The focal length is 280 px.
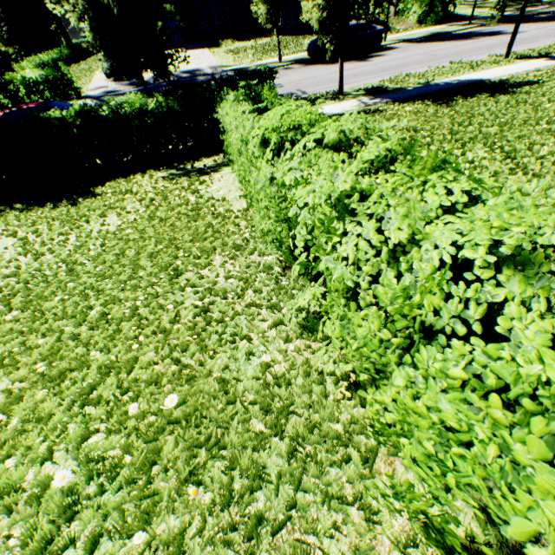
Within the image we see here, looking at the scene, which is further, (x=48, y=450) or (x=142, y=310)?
(x=142, y=310)

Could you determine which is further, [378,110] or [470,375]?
[378,110]

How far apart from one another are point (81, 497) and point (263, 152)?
3.30 m

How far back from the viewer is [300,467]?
153 centimetres

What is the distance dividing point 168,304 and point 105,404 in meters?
1.19

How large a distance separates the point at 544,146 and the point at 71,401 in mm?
7884

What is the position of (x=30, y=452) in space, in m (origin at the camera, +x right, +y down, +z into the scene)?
(-1.77, 1.25, 1.99)

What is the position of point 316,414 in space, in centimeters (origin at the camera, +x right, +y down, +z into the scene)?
(28, 99, 201)

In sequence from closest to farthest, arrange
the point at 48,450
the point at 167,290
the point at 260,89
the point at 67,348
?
the point at 48,450, the point at 67,348, the point at 167,290, the point at 260,89

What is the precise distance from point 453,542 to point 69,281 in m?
4.68

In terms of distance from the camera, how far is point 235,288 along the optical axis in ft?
10.6

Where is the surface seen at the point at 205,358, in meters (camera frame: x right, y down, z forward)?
(-0.65, 0.73, 2.51)

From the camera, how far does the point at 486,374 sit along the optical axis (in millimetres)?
757

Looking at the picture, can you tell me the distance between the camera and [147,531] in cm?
128

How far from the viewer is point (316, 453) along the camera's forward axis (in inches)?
65.4

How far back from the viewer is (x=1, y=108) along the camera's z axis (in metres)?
18.9

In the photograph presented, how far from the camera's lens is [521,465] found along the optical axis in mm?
642

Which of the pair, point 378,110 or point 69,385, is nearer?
point 69,385

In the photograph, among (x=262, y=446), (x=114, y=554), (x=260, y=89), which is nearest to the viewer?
(x=114, y=554)

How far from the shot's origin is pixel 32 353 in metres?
2.89

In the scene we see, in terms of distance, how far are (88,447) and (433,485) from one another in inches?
84.9

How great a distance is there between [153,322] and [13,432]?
130 cm

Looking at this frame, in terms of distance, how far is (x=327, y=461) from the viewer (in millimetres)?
1558
